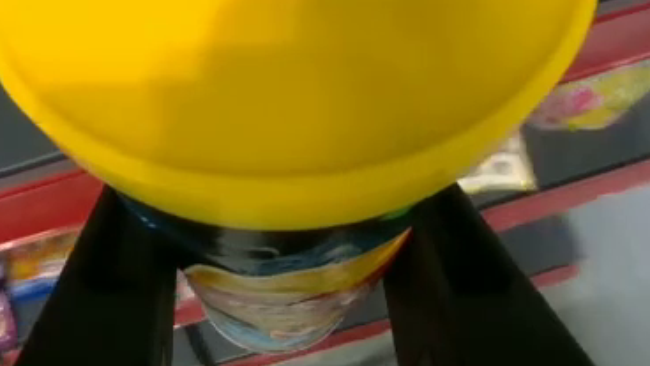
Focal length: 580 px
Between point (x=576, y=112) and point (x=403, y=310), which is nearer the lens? Point (x=403, y=310) is nearer the lens.
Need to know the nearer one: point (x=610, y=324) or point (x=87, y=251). Point (x=87, y=251) sits closer.
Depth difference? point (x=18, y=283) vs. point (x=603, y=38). Estimated 327 mm.
